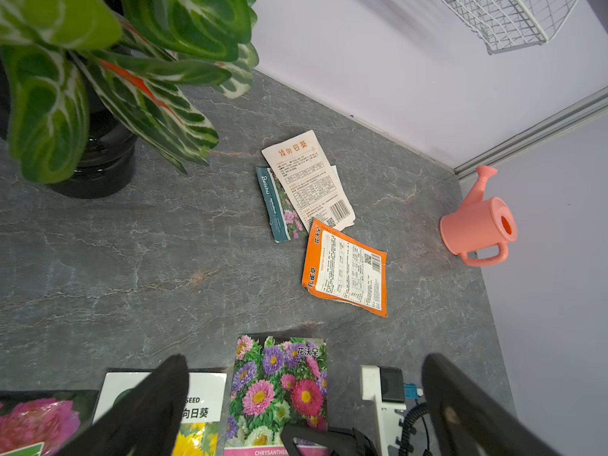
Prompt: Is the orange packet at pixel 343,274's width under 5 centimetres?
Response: no

